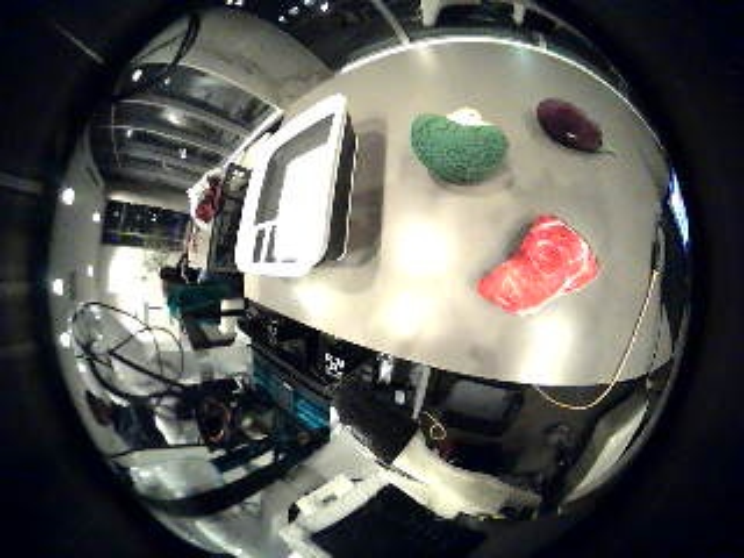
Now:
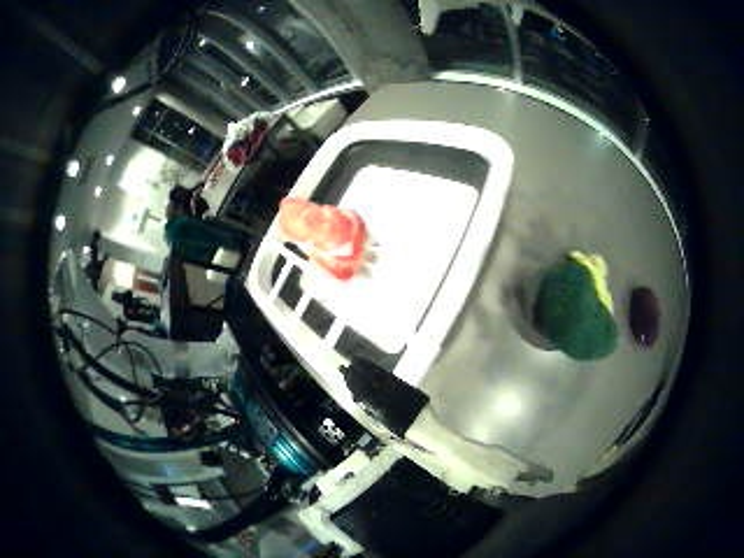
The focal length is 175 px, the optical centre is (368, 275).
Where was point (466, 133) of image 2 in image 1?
[322, 107]
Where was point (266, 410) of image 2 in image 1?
[280, 375]
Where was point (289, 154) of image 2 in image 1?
hidden
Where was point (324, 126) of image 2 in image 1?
hidden
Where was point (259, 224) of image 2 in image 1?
hidden
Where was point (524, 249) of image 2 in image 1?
[403, 147]
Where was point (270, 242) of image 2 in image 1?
[242, 234]
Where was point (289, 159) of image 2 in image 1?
hidden
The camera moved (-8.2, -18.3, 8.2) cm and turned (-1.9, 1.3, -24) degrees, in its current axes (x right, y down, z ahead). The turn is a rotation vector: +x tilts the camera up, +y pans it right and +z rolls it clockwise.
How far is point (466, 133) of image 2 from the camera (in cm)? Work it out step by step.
Match in image 1: (322, 107)
Lens distortion: too large to triangulate
Estimated depth ≈ 17.6 cm
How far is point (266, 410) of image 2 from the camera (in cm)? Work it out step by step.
Match in image 1: (280, 375)
Lens distortion: too large to triangulate
Estimated depth ≈ 29.3 cm
